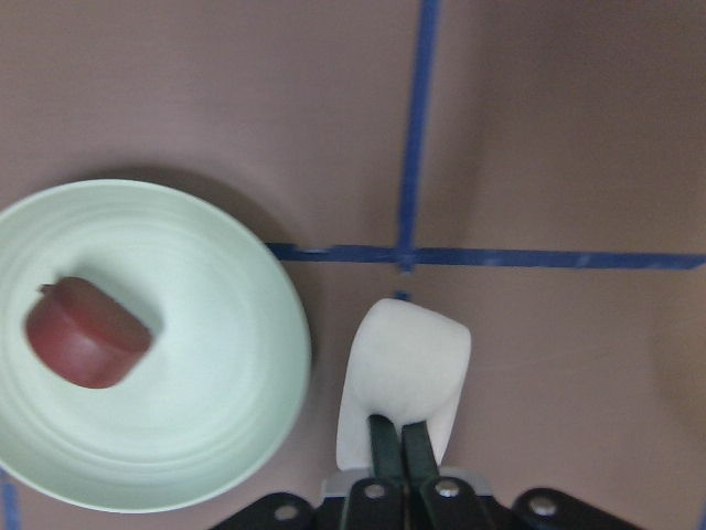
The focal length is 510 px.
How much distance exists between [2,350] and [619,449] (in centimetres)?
42.4

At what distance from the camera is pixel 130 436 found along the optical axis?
1.034 feet

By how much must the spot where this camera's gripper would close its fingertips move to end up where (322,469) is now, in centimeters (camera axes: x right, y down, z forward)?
(-3.6, 8.4, 19.3)

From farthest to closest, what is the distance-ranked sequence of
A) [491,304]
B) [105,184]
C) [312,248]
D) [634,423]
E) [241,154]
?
1. [634,423]
2. [491,304]
3. [312,248]
4. [241,154]
5. [105,184]

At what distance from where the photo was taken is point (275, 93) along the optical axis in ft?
0.944

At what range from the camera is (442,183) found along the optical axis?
314mm

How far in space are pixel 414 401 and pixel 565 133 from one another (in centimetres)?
22.5

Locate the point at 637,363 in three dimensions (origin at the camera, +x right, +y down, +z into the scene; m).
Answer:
(0.199, 0.071, 0.362)

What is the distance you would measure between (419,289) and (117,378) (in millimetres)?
186

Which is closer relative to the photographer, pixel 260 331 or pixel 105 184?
pixel 105 184

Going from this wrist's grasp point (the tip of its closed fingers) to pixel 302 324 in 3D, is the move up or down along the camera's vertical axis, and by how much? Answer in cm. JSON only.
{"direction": "up", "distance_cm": 2.3}

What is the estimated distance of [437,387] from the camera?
166mm

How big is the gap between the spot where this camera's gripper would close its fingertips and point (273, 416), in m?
0.168

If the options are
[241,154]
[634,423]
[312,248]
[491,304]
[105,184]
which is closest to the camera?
[105,184]

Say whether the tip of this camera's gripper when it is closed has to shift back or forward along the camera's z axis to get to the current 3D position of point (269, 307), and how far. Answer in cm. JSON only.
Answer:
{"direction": "forward", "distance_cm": 14.2}

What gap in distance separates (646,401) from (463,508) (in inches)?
12.90

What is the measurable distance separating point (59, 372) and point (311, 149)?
18.3 cm

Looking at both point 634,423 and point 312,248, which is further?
point 634,423

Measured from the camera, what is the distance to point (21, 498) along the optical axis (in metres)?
0.330

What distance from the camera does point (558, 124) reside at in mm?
313

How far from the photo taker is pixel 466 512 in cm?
10.6

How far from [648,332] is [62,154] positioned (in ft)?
1.279

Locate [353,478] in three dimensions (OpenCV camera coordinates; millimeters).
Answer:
(-1, 55, 131)

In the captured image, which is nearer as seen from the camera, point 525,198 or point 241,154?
point 241,154

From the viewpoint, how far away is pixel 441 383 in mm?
166

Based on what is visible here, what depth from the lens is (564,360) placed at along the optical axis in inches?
14.04

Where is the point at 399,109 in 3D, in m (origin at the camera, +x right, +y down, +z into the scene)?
(0.025, -0.090, 0.299)
